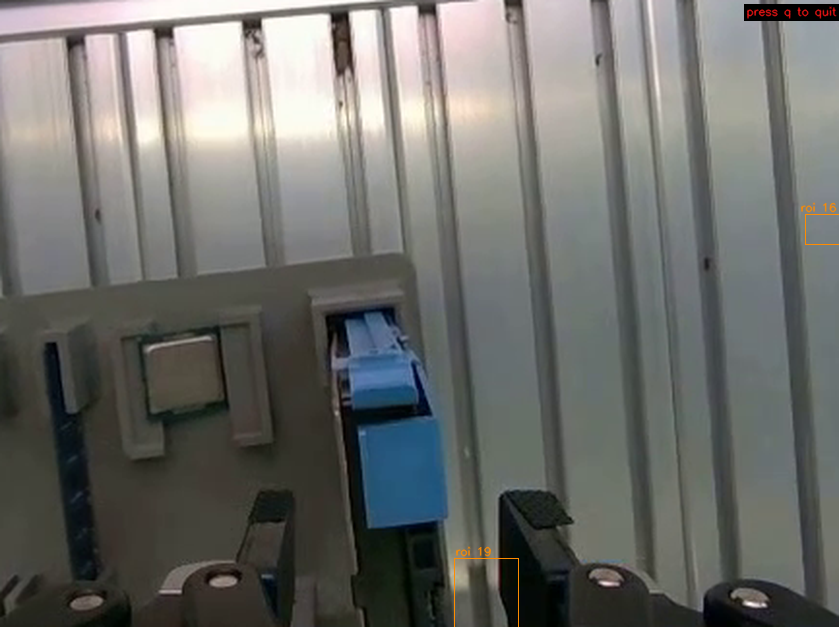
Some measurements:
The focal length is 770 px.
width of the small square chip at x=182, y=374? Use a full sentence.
From the image, the width of the small square chip at x=182, y=374 is estimated at 0.032 meters.

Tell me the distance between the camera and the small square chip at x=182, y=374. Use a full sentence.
The distance between the lens and the small square chip at x=182, y=374 is 0.332 meters.

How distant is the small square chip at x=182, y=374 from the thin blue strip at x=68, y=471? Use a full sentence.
As the crow flies, the thin blue strip at x=68, y=471 to the small square chip at x=182, y=374 is 0.062 meters.

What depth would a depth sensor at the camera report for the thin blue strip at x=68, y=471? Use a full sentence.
The thin blue strip at x=68, y=471 appears at a camera distance of 0.322 meters.

